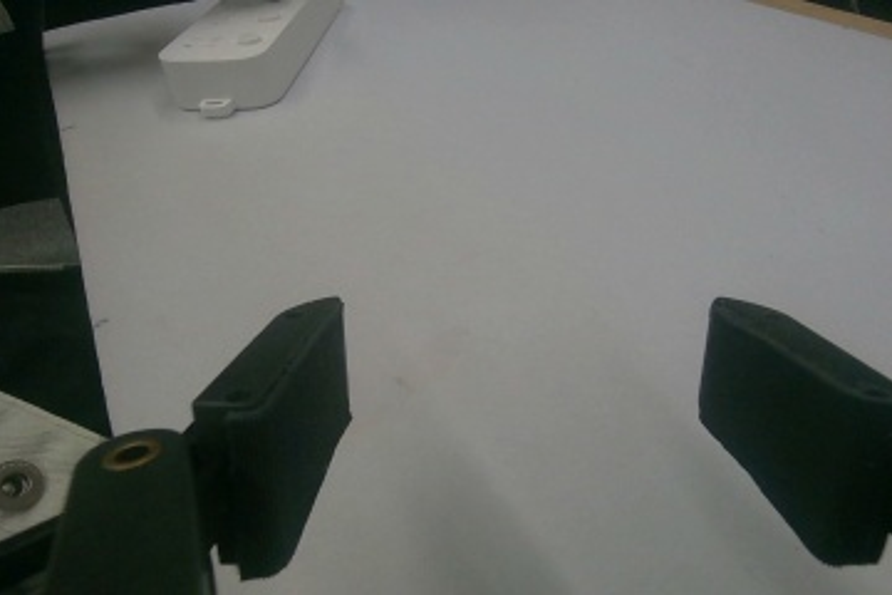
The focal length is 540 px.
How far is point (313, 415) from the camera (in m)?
0.08
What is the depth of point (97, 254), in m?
0.24
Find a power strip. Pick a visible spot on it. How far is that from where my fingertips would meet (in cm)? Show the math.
Where the fingertips would meet: pixel (507, 328), depth: about 11.2 cm
Power strip: pixel (234, 60), depth: about 31.5 cm
Ahead = object depth - fingertip depth = 31.5 - 11.2 = 20.3 cm
Right of the fingertips: about -14.4 cm
Down from the fingertips: about -14.5 cm
Total distance = sqrt(ahead^2 + right^2 + down^2) = sqrt(20.3^2 + (-14.4)^2 + (-14.5)^2) = 28.8 cm
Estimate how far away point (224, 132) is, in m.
0.31
